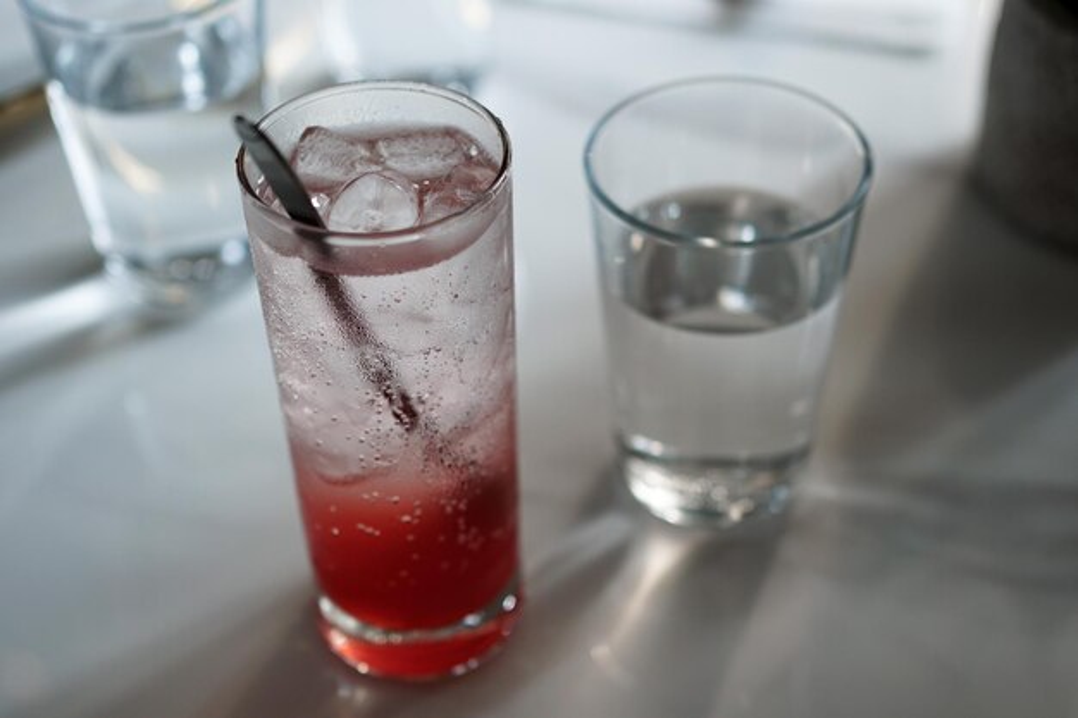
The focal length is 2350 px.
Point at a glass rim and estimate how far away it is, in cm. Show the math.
Position in the image: (722, 241)
Edges: (584, 159), (870, 169)
Size in pixels = √((870 - 584)² + (169 - 159)²) = 286 px
Actual size ≈ 8.1 cm
Distance from the camera = focal length · actual size / size in pixels = 2350 · 8.1 / 286 = 66.6 cm
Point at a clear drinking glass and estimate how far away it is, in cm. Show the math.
Position in the image: (398, 393)
Edges: (367, 83), (424, 672)
Size in pixels = √((424 - 367)² + (672 - 83)²) = 592 px
Actual size ≈ 15.9 cm
Distance from the camera = focal length · actual size / size in pixels = 2350 · 15.9 / 592 = 63.1 cm
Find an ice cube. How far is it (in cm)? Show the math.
Position in the image: (374, 204)
Edges: (329, 212), (417, 197)
Size in pixels = √((417 - 329)² + (212 - 197)²) = 89 px
Actual size ≈ 2.3 cm
Distance from the camera = focal length · actual size / size in pixels = 2350 · 2.3 / 89 = 60.7 cm
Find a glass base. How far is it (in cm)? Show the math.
Position in the image: (422, 641)
Edges: (329, 648), (510, 632)
Size in pixels = √((510 - 329)² + (648 - 632)²) = 182 px
Actual size ≈ 5.2 cm
Distance from the camera = focal length · actual size / size in pixels = 2350 · 5.2 / 182 = 67.1 cm
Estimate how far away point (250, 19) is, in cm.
78.7
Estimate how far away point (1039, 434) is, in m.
0.74
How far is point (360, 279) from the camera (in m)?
0.59
